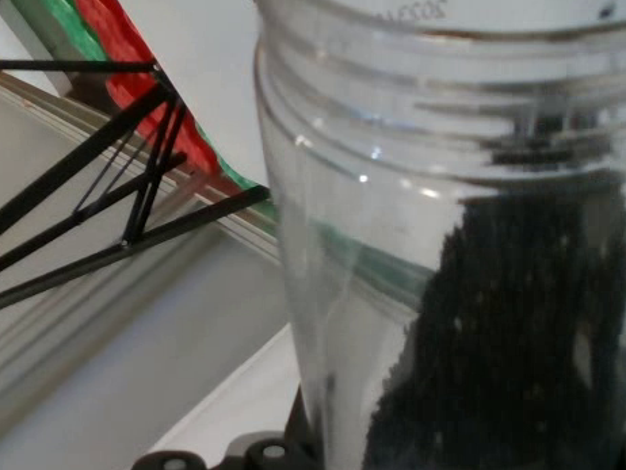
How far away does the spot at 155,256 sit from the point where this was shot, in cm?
113.5 cm

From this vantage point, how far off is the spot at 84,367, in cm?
106.1 cm

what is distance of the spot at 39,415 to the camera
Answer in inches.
40.4 in

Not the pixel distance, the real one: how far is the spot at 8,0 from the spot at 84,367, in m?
0.494 m

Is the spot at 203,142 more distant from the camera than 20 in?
Yes

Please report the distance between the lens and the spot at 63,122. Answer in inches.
60.8 in

